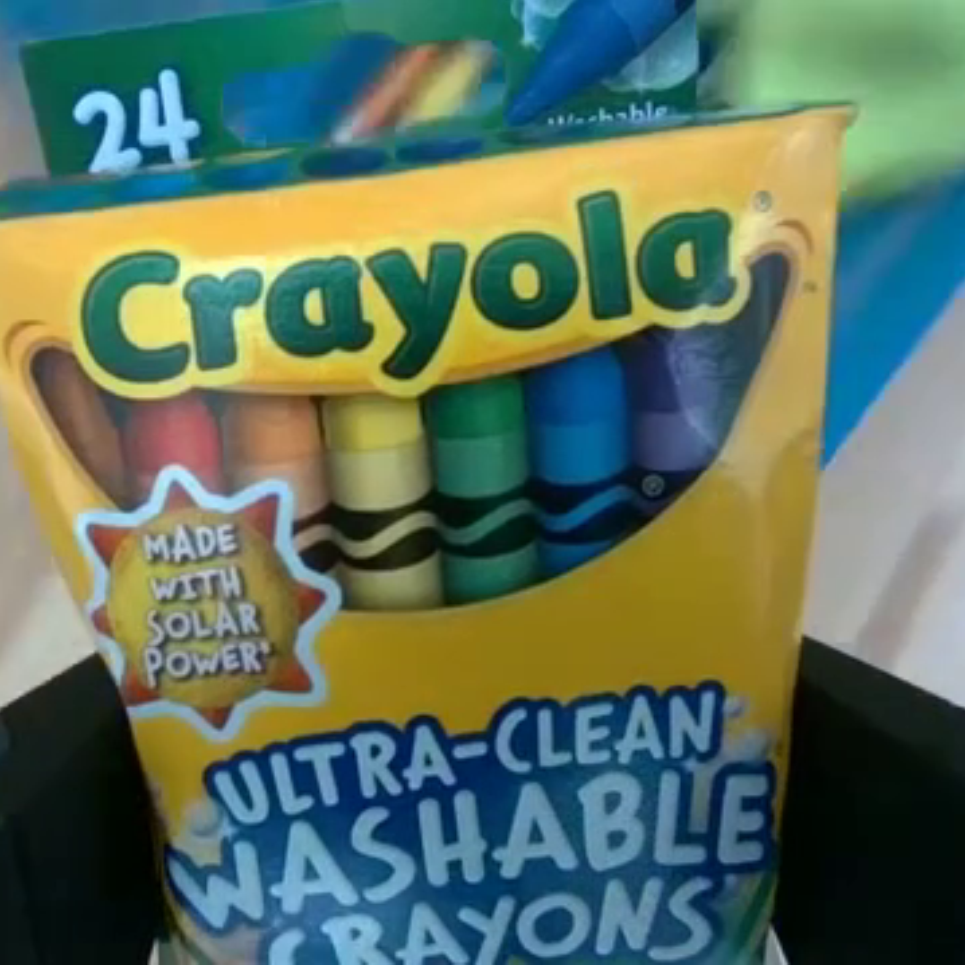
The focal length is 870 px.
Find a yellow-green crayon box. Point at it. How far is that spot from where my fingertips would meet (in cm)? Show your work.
Where the fingertips would meet: at (441, 642), depth ≈ 11.0 cm
Yellow-green crayon box: at (463, 767), depth ≈ 7.1 cm
Ahead = object depth - fingertip depth = 7.1 - 11.0 = -3.9 cm
Right of the fingertips ≈ -0.2 cm
Down from the fingertips ≈ 0.4 cm
Distance = √(ahead² + right² + down²) = √((-3.9)² + (-0.2)² + 0.4²) = 3.9 cm
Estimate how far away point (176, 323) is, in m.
0.06
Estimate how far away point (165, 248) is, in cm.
6.2
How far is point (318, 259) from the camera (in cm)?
6.3
